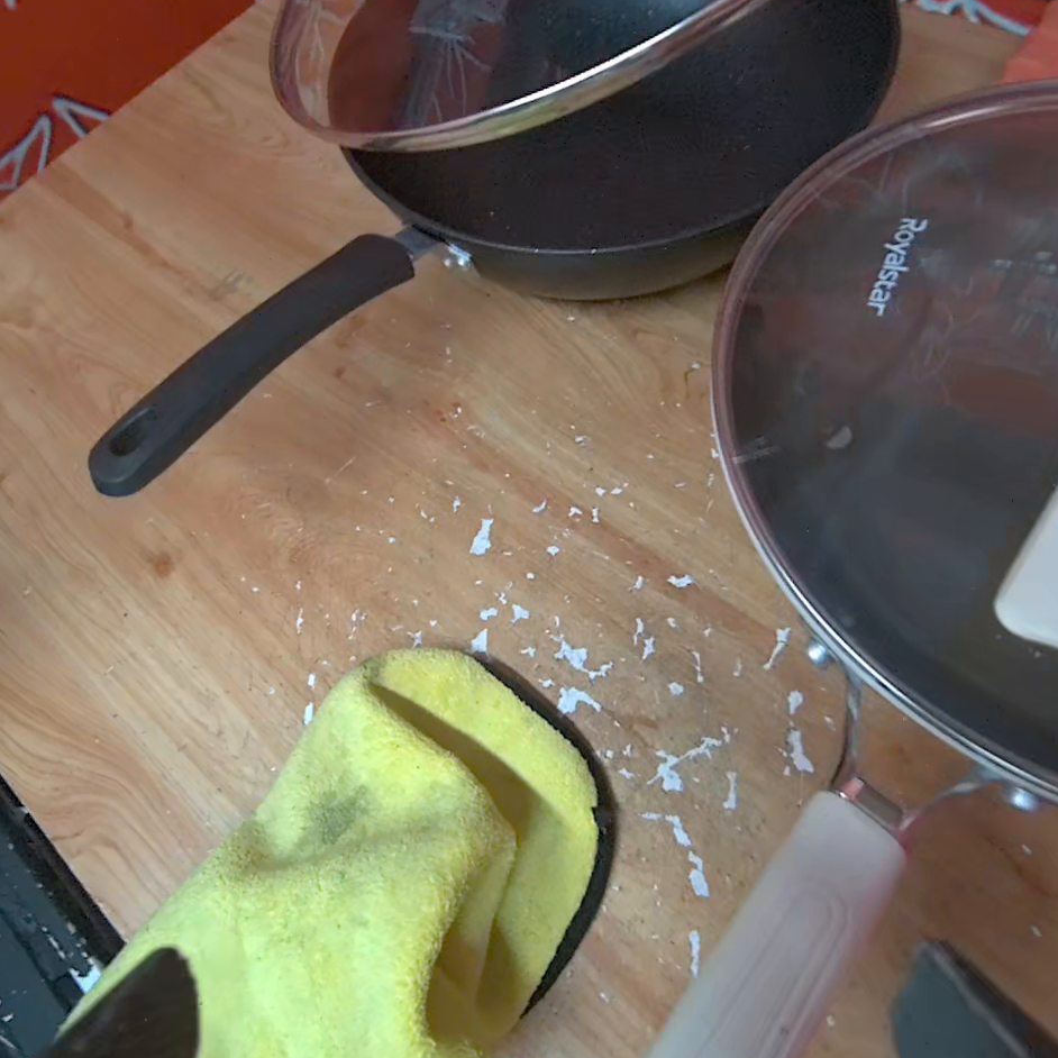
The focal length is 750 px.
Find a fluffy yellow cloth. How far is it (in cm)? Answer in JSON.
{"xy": [368, 927], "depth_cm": 24.9}
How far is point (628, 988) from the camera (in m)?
0.295
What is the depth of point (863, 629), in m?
0.252
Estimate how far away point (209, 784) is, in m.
0.351
